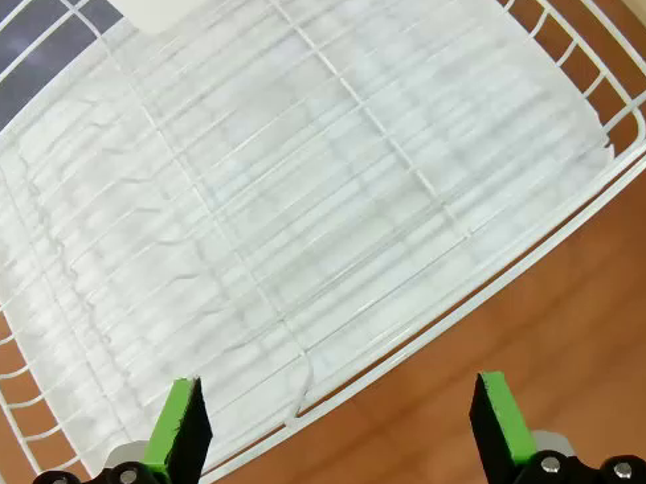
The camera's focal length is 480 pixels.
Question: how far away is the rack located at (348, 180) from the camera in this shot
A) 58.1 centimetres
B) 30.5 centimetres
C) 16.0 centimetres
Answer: B) 30.5 centimetres

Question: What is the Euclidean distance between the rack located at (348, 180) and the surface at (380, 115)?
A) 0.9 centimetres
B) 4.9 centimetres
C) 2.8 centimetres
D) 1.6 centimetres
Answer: B) 4.9 centimetres

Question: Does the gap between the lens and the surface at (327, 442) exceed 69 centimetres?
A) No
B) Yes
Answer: A) No

